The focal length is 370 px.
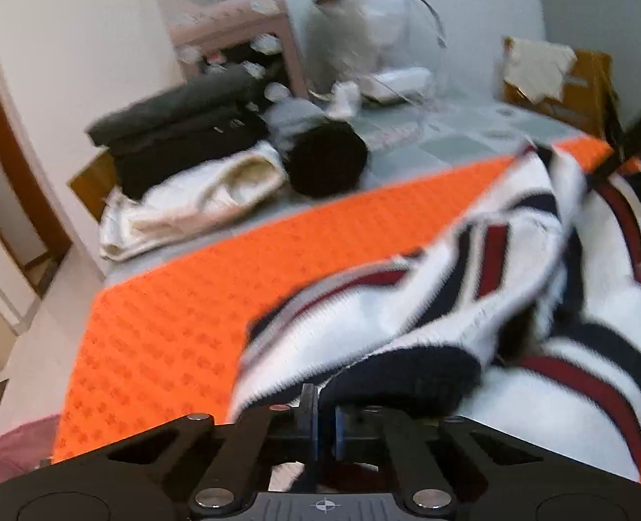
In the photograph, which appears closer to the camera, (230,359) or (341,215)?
(230,359)

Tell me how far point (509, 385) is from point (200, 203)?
1.284 ft

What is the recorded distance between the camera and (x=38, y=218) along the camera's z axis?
8.819 feet

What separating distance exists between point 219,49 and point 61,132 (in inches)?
22.93

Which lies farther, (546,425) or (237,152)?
(237,152)

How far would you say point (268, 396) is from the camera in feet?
0.614

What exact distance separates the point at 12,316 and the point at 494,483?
2.844m

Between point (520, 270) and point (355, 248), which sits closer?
point (520, 270)

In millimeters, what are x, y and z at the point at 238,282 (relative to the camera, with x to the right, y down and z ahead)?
(-81, 21, 361)

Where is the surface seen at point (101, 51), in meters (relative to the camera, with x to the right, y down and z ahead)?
(-0.619, -0.619, 0.803)

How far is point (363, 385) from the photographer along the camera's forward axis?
4.39 inches

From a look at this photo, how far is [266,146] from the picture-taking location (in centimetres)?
52.3

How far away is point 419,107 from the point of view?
739 mm

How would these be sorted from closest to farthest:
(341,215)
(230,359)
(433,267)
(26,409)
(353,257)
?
(433,267) → (230,359) → (353,257) → (341,215) → (26,409)

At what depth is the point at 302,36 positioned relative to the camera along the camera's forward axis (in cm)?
92.1

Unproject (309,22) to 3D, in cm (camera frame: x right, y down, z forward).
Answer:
(-3.1, -66.2, 87.4)

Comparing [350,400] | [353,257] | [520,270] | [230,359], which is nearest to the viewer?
[350,400]

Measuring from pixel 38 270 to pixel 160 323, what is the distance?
3.369 meters

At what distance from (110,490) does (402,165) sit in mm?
512

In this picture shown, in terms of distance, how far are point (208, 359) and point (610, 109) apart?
112.3 cm

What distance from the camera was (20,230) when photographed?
2.657 m

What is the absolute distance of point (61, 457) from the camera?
224 millimetres

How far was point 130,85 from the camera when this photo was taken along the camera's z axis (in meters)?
0.888
